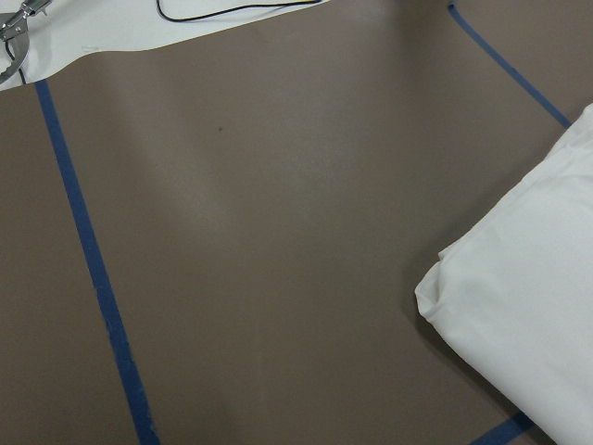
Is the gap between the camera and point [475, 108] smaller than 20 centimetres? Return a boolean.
false

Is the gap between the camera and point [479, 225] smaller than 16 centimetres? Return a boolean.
false

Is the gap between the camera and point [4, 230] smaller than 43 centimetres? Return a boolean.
true

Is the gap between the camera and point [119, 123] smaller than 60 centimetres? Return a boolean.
true

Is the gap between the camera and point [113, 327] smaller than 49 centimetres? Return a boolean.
true

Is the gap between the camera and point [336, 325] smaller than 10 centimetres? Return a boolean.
false

